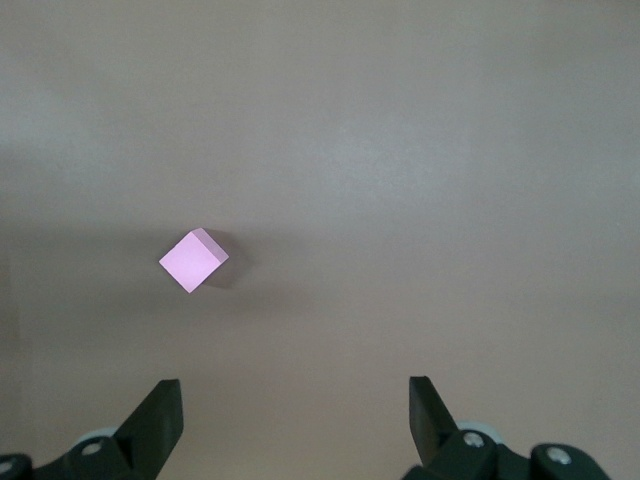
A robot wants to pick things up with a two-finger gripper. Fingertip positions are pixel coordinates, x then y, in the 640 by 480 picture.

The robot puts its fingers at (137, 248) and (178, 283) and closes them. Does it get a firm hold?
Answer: No

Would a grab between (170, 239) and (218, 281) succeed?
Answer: Yes

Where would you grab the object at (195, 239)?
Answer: [[170, 239], [225, 273]]

